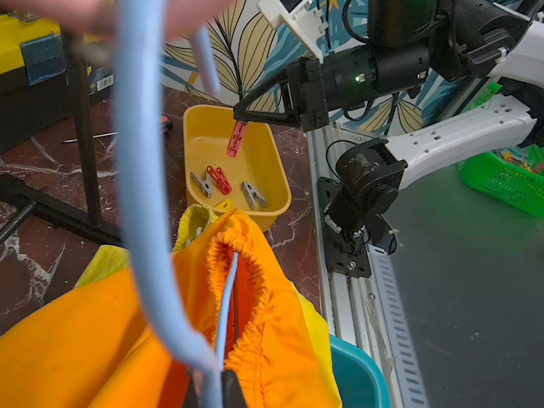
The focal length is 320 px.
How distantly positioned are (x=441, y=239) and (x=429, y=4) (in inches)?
18.03

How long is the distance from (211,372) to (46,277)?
1.298 ft

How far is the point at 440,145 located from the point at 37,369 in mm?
528

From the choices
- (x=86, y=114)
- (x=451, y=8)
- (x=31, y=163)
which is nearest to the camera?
(x=86, y=114)

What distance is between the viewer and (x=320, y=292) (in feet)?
1.65

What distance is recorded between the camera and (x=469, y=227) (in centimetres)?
72.7

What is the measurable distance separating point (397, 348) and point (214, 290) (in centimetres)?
40.2

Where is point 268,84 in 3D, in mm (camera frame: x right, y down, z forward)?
(-8, -128, 371)

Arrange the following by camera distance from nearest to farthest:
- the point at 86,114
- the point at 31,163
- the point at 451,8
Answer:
the point at 86,114 < the point at 451,8 < the point at 31,163

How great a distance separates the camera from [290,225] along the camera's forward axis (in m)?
0.56

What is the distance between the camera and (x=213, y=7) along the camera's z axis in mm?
56

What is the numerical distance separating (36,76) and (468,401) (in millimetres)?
722

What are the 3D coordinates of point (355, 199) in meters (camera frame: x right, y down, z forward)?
(0.119, -0.006, 0.517)

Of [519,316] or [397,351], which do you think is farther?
[519,316]

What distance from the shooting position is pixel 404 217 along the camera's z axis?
0.68 m

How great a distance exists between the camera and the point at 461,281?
617 millimetres

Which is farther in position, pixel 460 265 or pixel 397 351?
pixel 460 265

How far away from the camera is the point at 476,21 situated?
0.36 metres

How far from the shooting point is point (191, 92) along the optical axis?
768 millimetres

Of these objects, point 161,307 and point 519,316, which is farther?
point 519,316

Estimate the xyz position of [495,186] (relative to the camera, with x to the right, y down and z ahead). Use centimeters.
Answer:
(46.7, -3.7, 79.6)

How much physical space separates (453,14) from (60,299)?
417 mm

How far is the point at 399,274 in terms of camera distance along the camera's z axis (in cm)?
57.8
